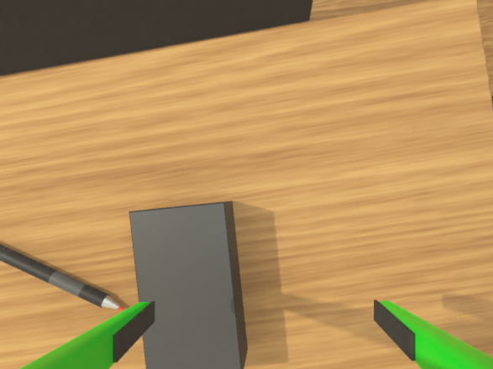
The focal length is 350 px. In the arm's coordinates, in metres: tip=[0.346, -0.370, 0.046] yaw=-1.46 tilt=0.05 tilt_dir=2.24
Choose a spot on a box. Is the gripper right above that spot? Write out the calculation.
Box: at (190, 291)
Spot straight below the gripper: (269, 272)
Error right in the image ≈ -0.046 m
Error up in the image ≈ -0.003 m
Image right, in the arm's axes = (cos(yaw), sin(yaw)) = (cos(-1.46), sin(-1.46)) = (0.111, -0.994)
Image up, in the arm's axes = (-sin(yaw), cos(yaw)) = (0.994, 0.111)
Move = error right × image right + error up × image up = -0.046 × (0.111, -0.994) + (-0.003) × (0.994, 0.111) = (-0.008, 0.045) m
Goal = tip + move = (0.346, -0.370) + (-0.008, 0.045) = (0.338, -0.325) m
Distance to move = √((-0.008)² + 0.045²) = 0.046 m
Lined up (within 0.02 m)? 0.046 ≥ 0.02, so no
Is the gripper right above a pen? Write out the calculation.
Pen: at (57, 278)
Spot straight below the gripper: (269, 272)
Error right in the image ≈ -0.143 m
Error up in the image ≈ -0.002 m
Image right, in the arm's axes = (cos(yaw), sin(yaw)) = (cos(-1.46), sin(-1.46)) = (0.111, -0.994)
Image up, in the arm's axes = (-sin(yaw), cos(yaw)) = (0.994, 0.111)
Move = error right × image right + error up × image up = -0.143 × (0.111, -0.994) + (-0.002) × (0.994, 0.111) = (-0.018, 0.142) m
Goal = tip + move = (0.346, -0.370) + (-0.018, 0.142) = (0.328, -0.228) m
Distance to move = √((-0.018)² + 0.142²) = 0.143 m
Lined up (within 0.02 m)? 0.143 ≥ 0.02, so no
